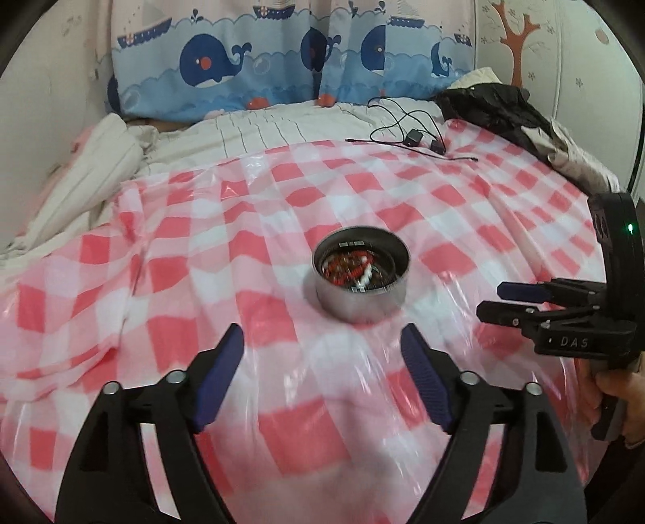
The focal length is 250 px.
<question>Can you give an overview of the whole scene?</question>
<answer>A checked plastic sheet is spread over what looks like a bed, with a round metal container in the middle and a black cable and dark clothing towards the back. Behind it hangs a blue and white curtain with whales and boats, beside a pale panel decorated with a tree. Black gripper jaws reach in from the bottom, and a hand holds another black gripper on the right.</answer>
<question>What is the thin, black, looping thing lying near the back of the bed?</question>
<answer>A black cable</answer>
<question>Camera-to-round metal tin at (362, 298) range?</question>
<answer>21.2cm</answer>
<question>From the round metal tin at (362, 298), how far is the spot at (258, 133)?</question>
<answer>63.0cm</answer>
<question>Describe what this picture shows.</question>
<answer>A round metal tin with small red and white items inside sits on a red-and-white checked plastic sheet, with black gripper jaws in front and another hand-held gripper at the right.</answer>
<question>What's the camera depth reading for the red-and-white checked plastic sheet at (250, 258)?</question>
<answer>26.3cm</answer>
